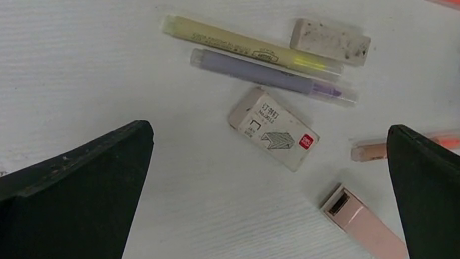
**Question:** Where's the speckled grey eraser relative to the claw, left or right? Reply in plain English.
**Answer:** Should be right.

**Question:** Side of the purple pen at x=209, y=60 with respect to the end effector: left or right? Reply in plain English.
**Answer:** Left, as far as I can tell.

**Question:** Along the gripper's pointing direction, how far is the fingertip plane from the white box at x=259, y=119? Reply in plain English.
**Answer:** Around 5.5 centimeters to go.

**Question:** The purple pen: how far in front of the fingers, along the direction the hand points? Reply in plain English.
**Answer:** Close to 7.5 centimeters.

